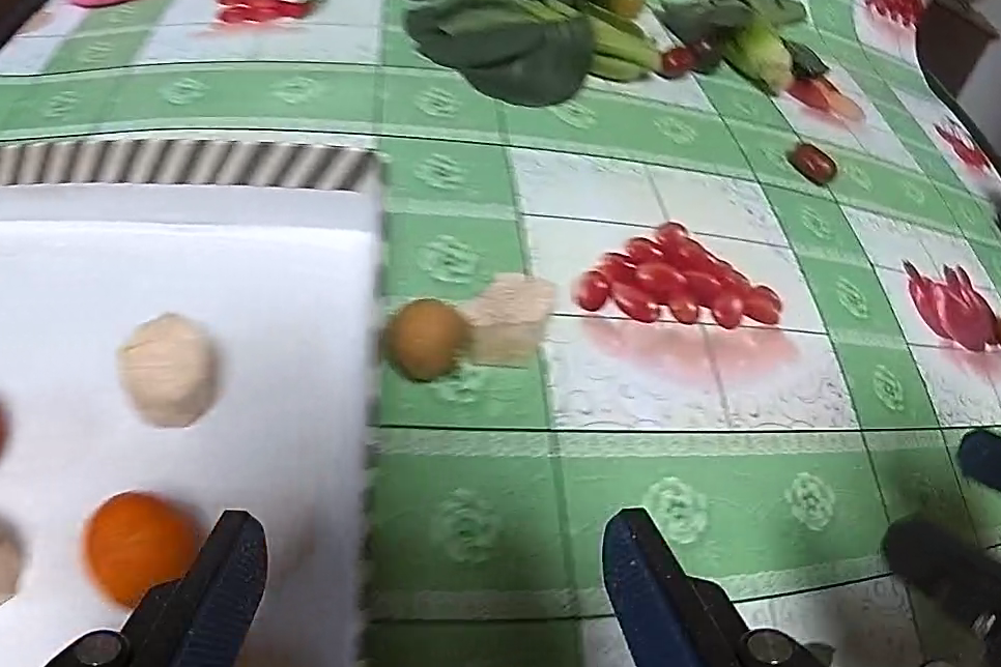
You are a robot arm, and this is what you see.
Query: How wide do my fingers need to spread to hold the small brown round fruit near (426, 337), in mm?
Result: Somewhere near 24mm.
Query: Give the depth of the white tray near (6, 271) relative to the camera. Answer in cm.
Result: Roughly 20.3cm.
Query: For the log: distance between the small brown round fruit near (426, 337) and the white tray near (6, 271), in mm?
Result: Approximately 164mm.
